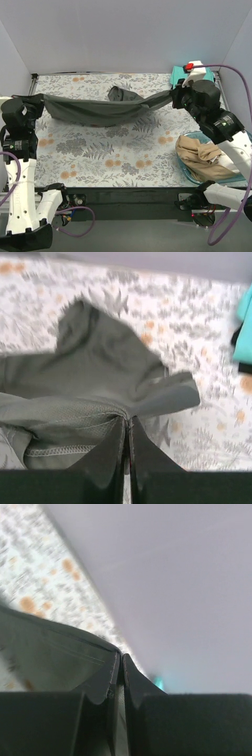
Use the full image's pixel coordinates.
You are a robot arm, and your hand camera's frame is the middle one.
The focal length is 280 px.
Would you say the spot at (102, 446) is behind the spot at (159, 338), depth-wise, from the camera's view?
no
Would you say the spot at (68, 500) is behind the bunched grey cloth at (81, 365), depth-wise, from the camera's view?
no
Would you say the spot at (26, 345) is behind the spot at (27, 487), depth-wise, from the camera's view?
yes
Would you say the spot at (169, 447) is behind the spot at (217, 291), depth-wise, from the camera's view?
no
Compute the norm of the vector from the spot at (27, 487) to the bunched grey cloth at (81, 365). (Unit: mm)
498 mm
